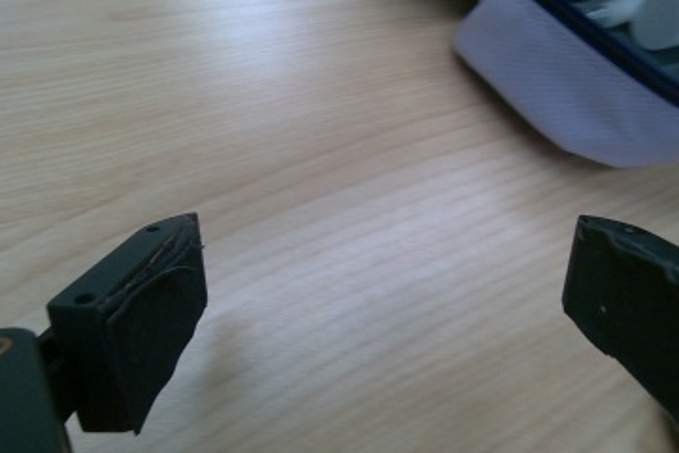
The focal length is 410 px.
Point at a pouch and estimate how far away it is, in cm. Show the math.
Position in the image: (636, 108)
Opposite edges: (587, 157), (610, 29)
Apparent size = sqrt((610 - 587)^2 + (157 - 29)^2) = 130 px
Real size ≈ 4.1 cm
Distance = focal length * real size / apparent size = 410 * 4.1 / 130 = 12.9 cm
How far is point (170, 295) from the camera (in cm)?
7.1
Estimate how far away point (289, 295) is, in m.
0.125
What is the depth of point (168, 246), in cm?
7.2
